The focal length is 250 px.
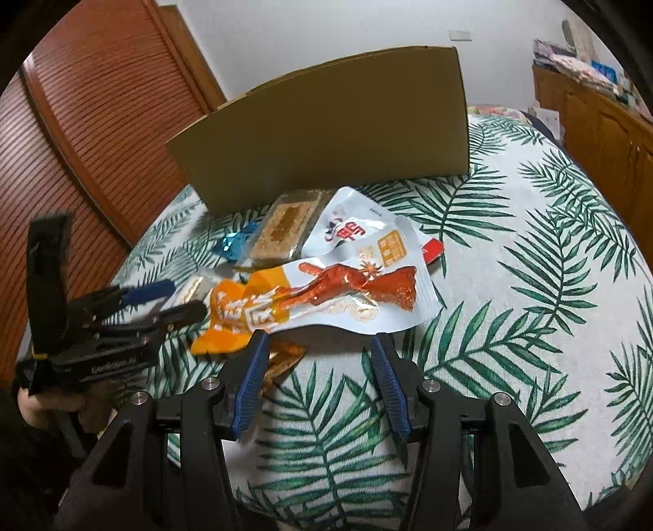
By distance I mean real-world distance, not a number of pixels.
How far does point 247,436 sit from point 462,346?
0.128 meters

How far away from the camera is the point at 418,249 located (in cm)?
13.0

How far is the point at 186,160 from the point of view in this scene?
0.236 m

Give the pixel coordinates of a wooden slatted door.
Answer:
(82, 143)

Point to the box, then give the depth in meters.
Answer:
(326, 135), 0.198 meters

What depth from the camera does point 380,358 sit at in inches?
4.04

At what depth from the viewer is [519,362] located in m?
0.093

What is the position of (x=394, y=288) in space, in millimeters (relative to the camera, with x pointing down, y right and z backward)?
(9, 39, -126)

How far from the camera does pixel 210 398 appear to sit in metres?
0.070

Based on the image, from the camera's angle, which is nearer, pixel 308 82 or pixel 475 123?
pixel 308 82

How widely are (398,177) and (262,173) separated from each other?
0.448 ft

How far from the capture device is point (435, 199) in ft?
0.623

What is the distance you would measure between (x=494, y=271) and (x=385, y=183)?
13.6 centimetres

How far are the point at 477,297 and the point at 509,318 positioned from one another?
0.079 feet

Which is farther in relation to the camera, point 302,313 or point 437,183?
point 437,183

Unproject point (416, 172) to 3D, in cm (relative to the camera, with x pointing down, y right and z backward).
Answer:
(-9.2, 9.1, -21.1)

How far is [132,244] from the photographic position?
2.232 ft

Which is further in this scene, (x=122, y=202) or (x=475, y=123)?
(x=122, y=202)

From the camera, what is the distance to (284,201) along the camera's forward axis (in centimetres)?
22.6
